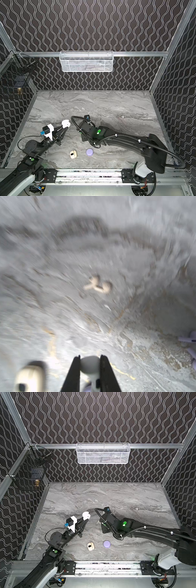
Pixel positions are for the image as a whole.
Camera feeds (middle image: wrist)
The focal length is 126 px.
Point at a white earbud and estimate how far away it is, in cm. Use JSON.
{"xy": [89, 364], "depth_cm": 8.5}
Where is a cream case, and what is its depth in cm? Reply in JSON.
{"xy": [28, 382], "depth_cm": 20.4}
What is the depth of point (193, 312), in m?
0.203
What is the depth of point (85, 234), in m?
0.259
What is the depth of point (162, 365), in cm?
19.8
